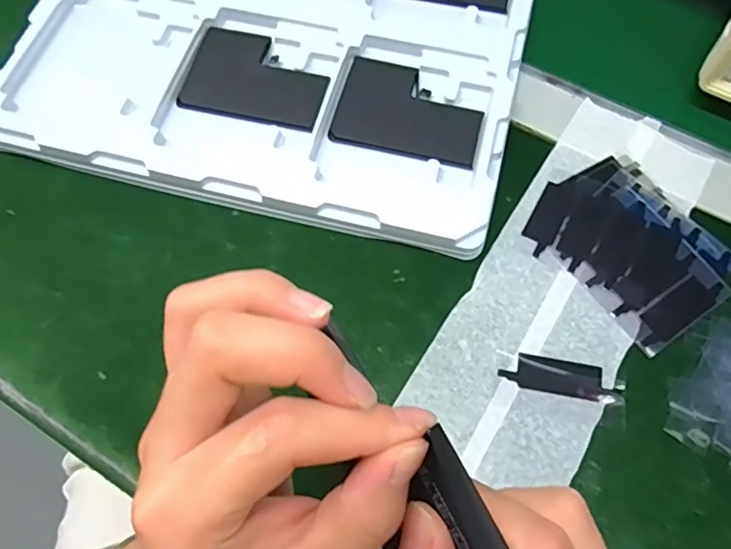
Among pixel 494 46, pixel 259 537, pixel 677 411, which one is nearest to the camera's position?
pixel 259 537

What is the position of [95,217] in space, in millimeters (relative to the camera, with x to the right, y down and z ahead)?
(-157, -33, 325)

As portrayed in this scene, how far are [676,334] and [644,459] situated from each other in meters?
0.071

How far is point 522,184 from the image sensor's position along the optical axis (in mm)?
343

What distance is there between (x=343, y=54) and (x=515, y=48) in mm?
112

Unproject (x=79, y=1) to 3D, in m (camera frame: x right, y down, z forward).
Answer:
(-0.200, -0.191, 0.393)

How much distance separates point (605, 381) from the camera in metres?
0.292

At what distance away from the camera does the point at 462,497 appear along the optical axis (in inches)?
5.86

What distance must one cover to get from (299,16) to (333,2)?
0.026 metres

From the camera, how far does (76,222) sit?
1.068 feet

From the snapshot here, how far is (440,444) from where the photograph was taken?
151mm

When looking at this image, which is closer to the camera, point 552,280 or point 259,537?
point 259,537

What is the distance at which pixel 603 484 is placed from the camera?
27.1 cm

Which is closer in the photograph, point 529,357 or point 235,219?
point 529,357

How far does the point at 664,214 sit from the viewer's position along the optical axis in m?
0.330

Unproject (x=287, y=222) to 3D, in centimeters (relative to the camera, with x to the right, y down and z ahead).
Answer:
(-4.5, -3.0, 32.8)

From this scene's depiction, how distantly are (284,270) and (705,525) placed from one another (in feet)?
0.801

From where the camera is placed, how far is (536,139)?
357mm

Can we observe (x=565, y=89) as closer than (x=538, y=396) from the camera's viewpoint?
No

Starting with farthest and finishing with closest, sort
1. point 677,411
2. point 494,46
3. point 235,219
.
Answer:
point 494,46
point 235,219
point 677,411

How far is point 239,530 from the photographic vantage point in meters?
0.142

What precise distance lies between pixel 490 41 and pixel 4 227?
0.322 meters

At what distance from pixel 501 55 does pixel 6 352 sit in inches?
13.31
